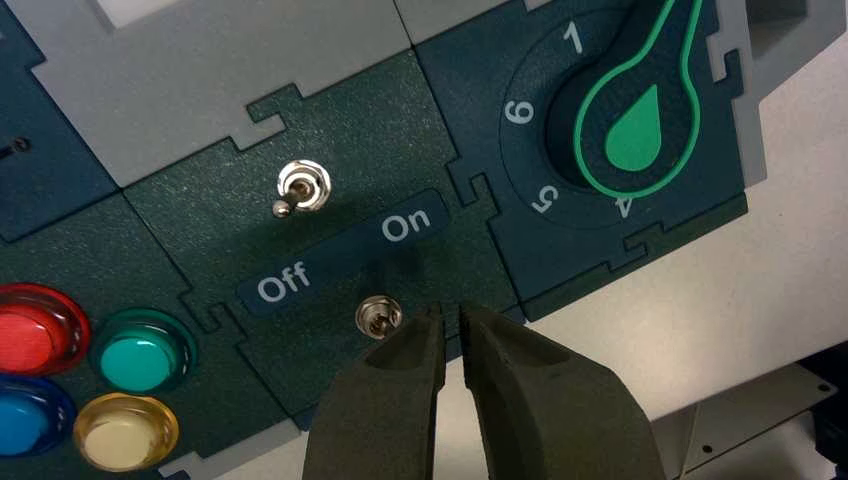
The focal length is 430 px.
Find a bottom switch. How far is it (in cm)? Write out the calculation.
Pixel: (378, 316)
Edge pixels: (362, 332), (394, 299)
Size in the image = √((394 - 362)² + (332 - 299)²) = 46 px
Real size ≈ 1.6 cm
Distance = focal length · real size / size in the image = 430 · 1.6 / 46 = 15.0 cm
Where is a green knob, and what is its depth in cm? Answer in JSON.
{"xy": [640, 111], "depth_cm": 12.7}
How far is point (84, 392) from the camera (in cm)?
14.6
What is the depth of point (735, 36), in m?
0.146
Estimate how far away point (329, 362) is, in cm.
15.9
